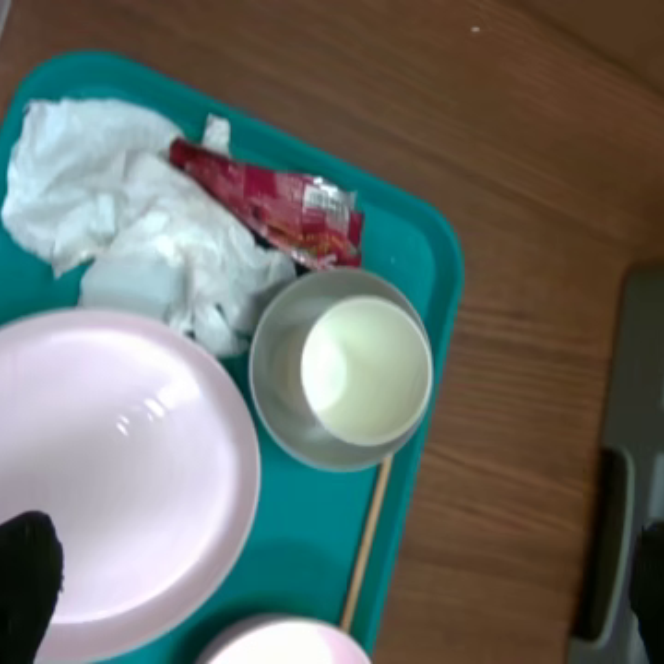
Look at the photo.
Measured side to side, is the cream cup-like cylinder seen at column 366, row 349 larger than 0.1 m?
No
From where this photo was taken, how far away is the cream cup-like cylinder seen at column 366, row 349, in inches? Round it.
The cream cup-like cylinder seen at column 366, row 349 sits about 13 in away.
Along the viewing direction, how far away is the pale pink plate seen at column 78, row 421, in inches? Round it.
I'd estimate 13 in.
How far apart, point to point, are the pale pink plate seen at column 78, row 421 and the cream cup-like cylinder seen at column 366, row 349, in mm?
About 166 mm apart.
